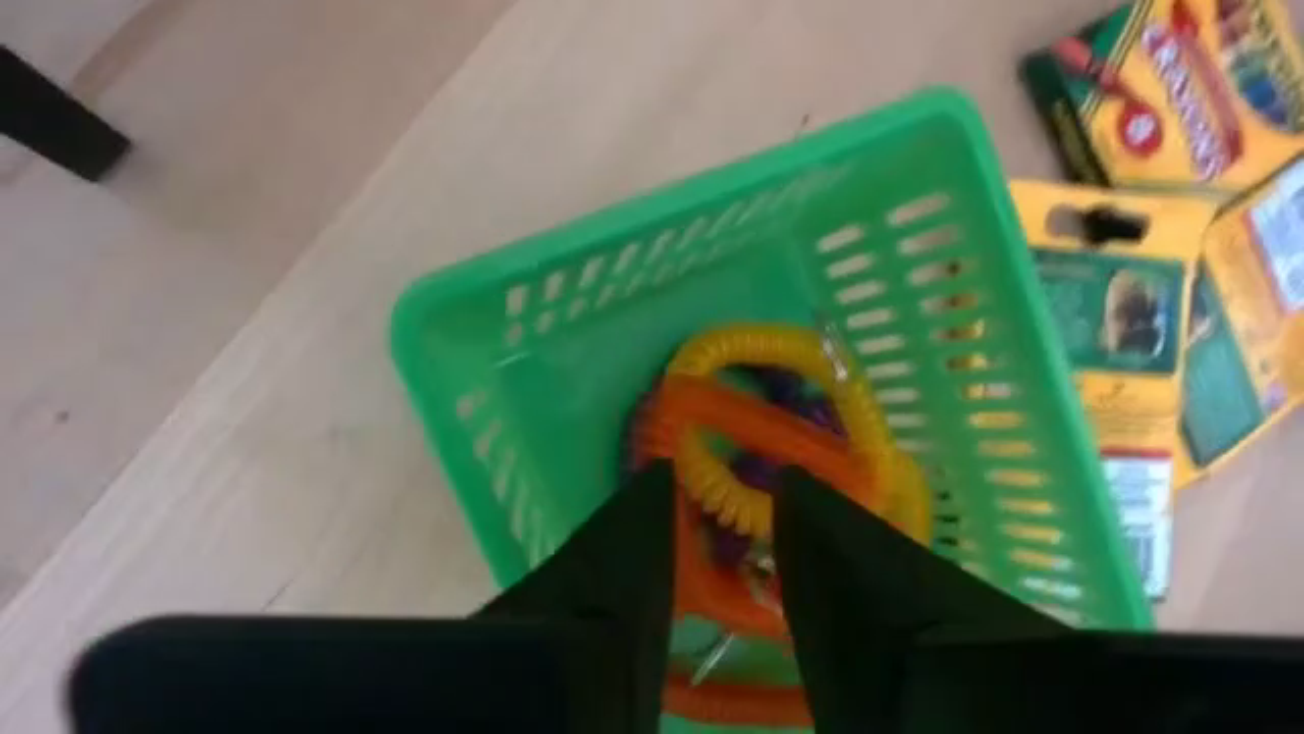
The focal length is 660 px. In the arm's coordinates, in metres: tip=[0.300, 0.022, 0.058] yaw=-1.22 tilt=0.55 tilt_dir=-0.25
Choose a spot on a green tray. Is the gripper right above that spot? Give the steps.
Green tray: pixel (512, 347)
Going straight down, the gripper lands at: (616, 473)
Offset right in the image: about -0.028 m
Offset up in the image: about 0.031 m
Image right, in the arm's axes = (cos(yaw), sin(yaw)) = (cos(-1.22), sin(-1.22)) = (0.344, -0.939)
Image up, in the arm's axes = (-sin(yaw), cos(yaw)) = (0.939, 0.344)
Move = offset right * image right + offset up * image up = -0.028 * (0.344, -0.939) + 0.031 * (0.939, 0.344) = (0.019, 0.037) m
Goal = tip + move = (0.300, 0.022) + (0.019, 0.037) = (0.319, 0.059) m
Distance to move = sqrt(0.019^2 + 0.037^2) = 0.042 m
Lined up (within 0.02 m)? 0.042 >= 0.02, so no
